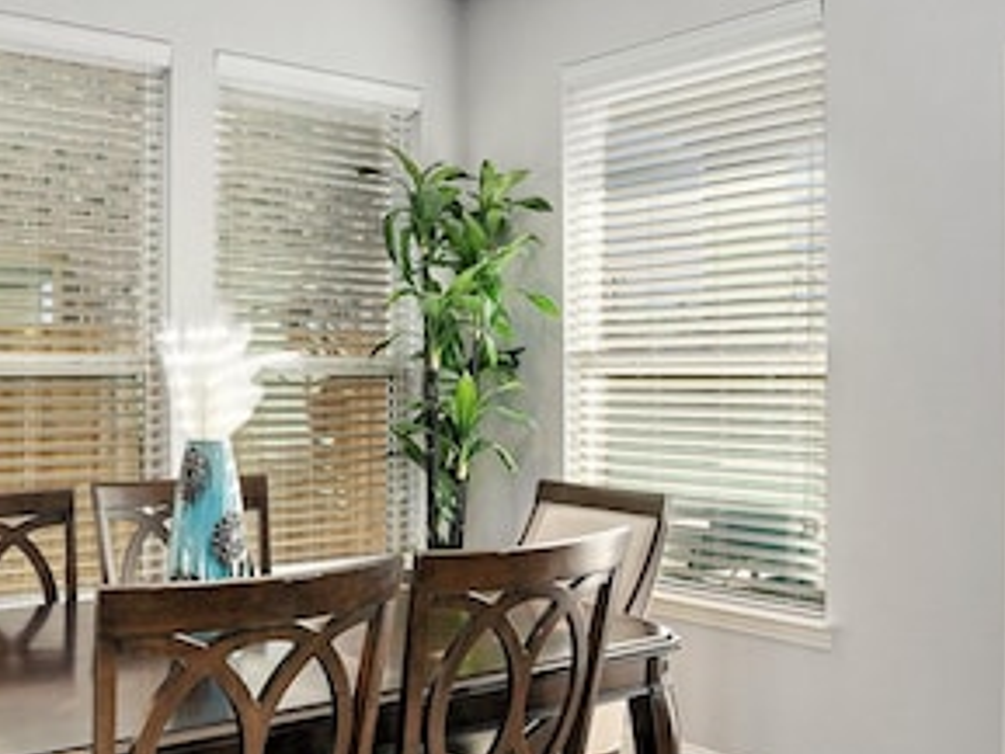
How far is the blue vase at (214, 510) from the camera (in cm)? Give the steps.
Edges: (209, 439), (209, 580)
Physical size ~ 28.8 cm
Apparent size = 580 - 439 = 141 px
Focal length ~ 1230 px
Depth = focal length * physical size / apparent size = 1230 * 28.8 / 141 = 251.2 cm
